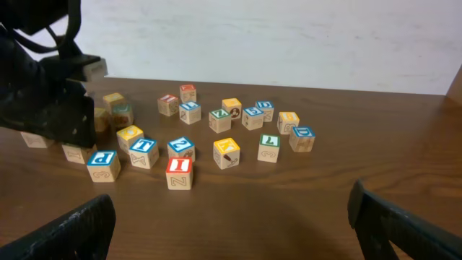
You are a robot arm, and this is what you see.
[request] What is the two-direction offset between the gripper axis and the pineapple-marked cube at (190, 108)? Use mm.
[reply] left 72 mm, down 72 mm
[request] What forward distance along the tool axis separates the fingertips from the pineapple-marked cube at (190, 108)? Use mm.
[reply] approximately 330 mm
